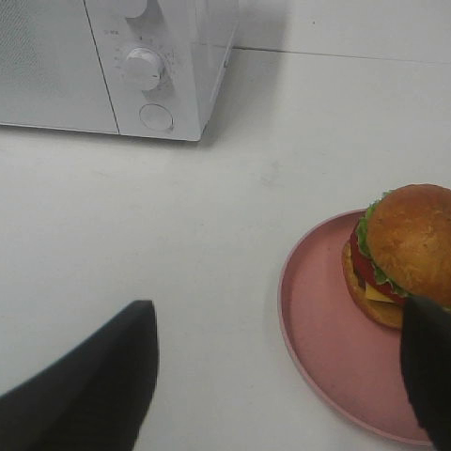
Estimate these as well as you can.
Q: Must the jaws be moved left so they line up with the pink round plate seen at [334, 329]?
A: no
Q: how far is the pink round plate seen at [334, 329] in front of gripper along the direction its pointing
No need to be exact.
A: 9 in
Q: The burger seen at [427, 255] sideways from the fingers: how far? No need to be exact.
A: right 4 in
Q: From the fingertips, how far forward (along the gripper axis) is the burger seen at [427, 255]? No need to be exact.
A: 8 in
